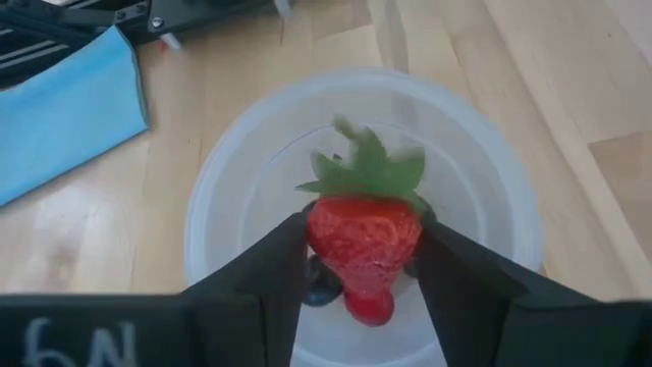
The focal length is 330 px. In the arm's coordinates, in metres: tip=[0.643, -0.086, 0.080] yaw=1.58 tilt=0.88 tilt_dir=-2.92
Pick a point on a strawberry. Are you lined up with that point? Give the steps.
Strawberry: pixel (368, 209)
Going straight down, the gripper lands at: (357, 238)
Error right in the image ≈ 0.006 m
Error up in the image ≈ 0.004 m
Image right, in the arm's axes = (cos(yaw), sin(yaw)) = (cos(1.58), sin(1.58)) = (-0.009, 1.000)
Image up, in the arm's axes = (-sin(yaw), cos(yaw)) = (-1.000, -0.009)
Move = error right * image right + error up * image up = 0.006 * (-0.009, 1.000) + 0.004 * (-1.000, -0.009) = (-0.004, 0.006) m
Goal = tip + move = (0.643, -0.086) + (-0.004, 0.006) = (0.639, -0.080) m
Distance to move = sqrt((-0.004)^2 + 0.006^2) = 0.007 m
Lined up (within 0.02 m)? 0.007 < 0.02, so yes
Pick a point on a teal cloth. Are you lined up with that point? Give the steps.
Teal cloth: pixel (73, 111)
Going straight down, the gripper lands at: (357, 238)
Error right in the image ≈ -0.264 m
Error up in the image ≈ 0.161 m
Image right, in the arm's axes = (cos(yaw), sin(yaw)) = (cos(1.58), sin(1.58)) = (-0.009, 1.000)
Image up, in the arm's axes = (-sin(yaw), cos(yaw)) = (-1.000, -0.009)
Move = error right * image right + error up * image up = -0.264 * (-0.009, 1.000) + 0.161 * (-1.000, -0.009) = (-0.159, -0.265) m
Goal = tip + move = (0.643, -0.086) + (-0.159, -0.265) = (0.484, -0.351) m
Distance to move = sqrt((-0.159)^2 + (-0.265)^2) = 0.309 m
Lined up (within 0.02 m)? 0.309 >= 0.02, so no
